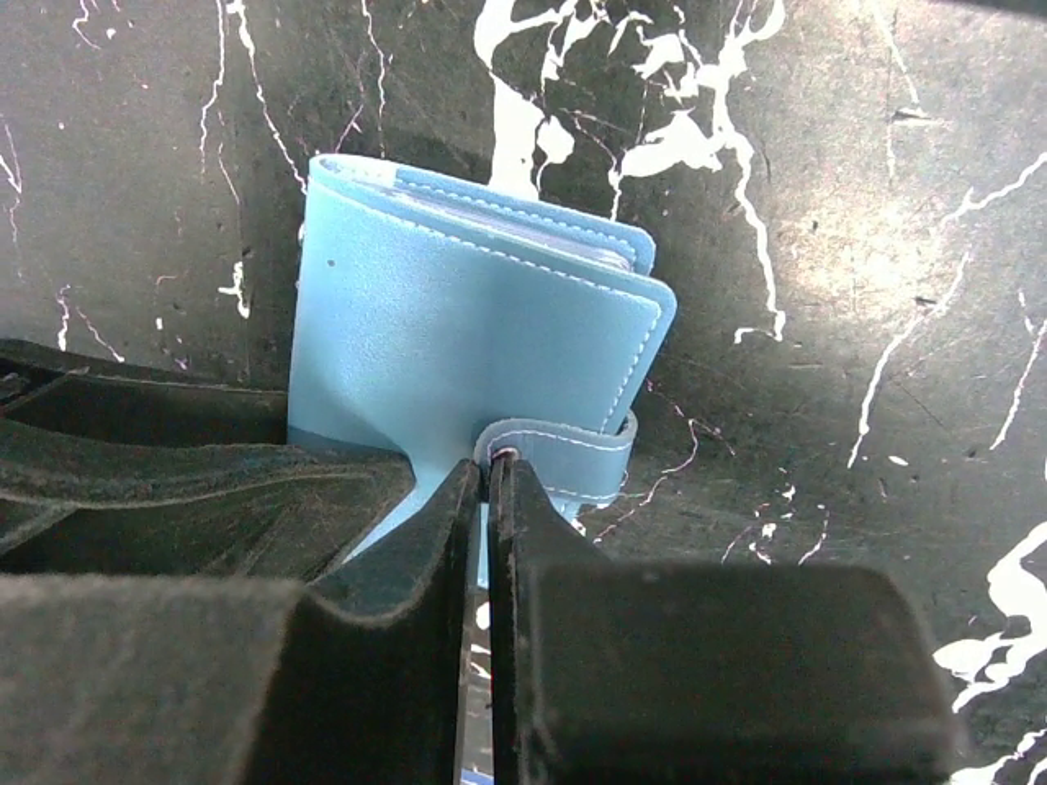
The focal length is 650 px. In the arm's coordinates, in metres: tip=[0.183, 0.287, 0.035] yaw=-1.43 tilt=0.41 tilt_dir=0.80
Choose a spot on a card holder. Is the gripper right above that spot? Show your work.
Card holder: pixel (475, 319)
Spot straight below the gripper: (515, 416)
Error right in the image: about -0.003 m
Error up in the image: about 0.038 m
Image right, in the arm's axes = (cos(yaw), sin(yaw)) = (cos(-1.43), sin(-1.43)) = (0.140, -0.990)
Image up, in the arm's axes = (-sin(yaw), cos(yaw)) = (0.990, 0.140)
Move = error right * image right + error up * image up = -0.003 * (0.140, -0.990) + 0.038 * (0.990, 0.140) = (0.037, 0.008) m
Goal = tip + move = (0.183, 0.287) + (0.037, 0.008) = (0.220, 0.295) m
Length of the move = sqrt(0.037^2 + 0.008^2) = 0.038 m
Lined up (within 0.02 m)? 0.038 >= 0.02, so no
